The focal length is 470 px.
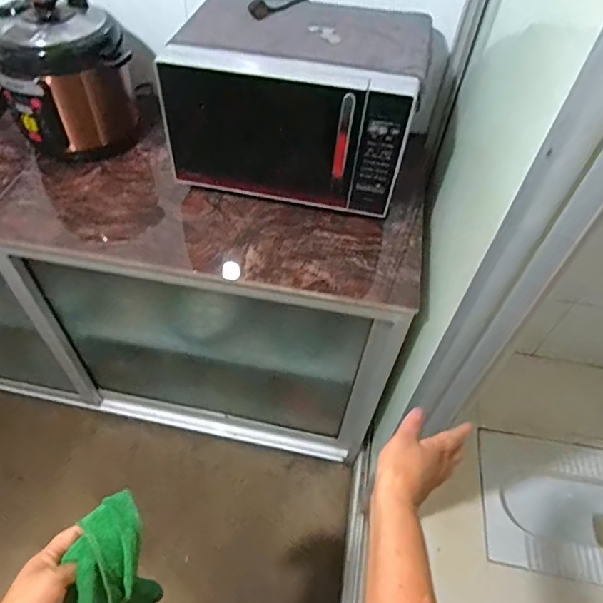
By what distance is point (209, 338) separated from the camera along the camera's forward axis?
1218mm

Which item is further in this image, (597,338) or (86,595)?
(597,338)

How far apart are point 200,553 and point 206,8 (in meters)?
1.323

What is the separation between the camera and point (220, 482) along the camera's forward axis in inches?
54.29

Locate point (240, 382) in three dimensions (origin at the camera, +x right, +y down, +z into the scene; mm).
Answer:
(-194, 258, 1429)

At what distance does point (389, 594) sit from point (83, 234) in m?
0.852

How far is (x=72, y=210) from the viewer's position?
95.9 centimetres

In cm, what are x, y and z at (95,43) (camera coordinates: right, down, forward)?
(-40.7, -50.2, 93.4)

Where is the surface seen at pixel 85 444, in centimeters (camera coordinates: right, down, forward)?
(-71.2, 47.2, 145.5)

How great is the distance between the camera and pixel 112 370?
1.406m

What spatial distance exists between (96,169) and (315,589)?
120.2 centimetres

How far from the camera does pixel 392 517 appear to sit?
0.433 metres

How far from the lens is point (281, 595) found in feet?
3.967

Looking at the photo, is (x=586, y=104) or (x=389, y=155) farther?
(x=389, y=155)

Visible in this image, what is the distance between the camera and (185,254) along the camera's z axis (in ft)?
2.966

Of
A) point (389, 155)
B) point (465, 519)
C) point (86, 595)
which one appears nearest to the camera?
point (86, 595)

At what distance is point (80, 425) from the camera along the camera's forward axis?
4.858 feet

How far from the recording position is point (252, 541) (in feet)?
4.256

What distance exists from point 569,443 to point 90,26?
169.6 cm

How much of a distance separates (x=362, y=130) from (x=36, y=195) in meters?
0.684

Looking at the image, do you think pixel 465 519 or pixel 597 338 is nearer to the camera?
pixel 465 519

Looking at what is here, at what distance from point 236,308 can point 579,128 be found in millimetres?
840

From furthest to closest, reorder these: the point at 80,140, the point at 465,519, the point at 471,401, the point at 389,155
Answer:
the point at 465,519
the point at 80,140
the point at 389,155
the point at 471,401
